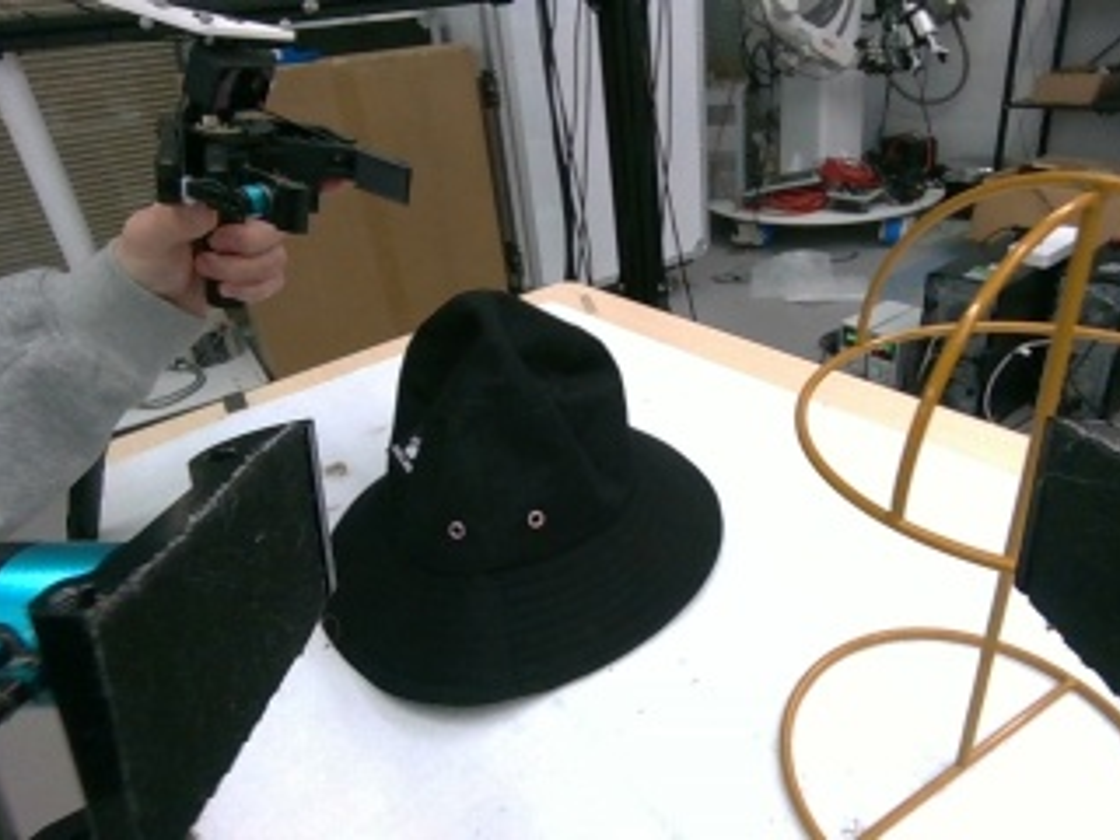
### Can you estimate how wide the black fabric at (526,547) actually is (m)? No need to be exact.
0.20 m

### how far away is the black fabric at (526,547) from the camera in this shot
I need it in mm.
414 mm

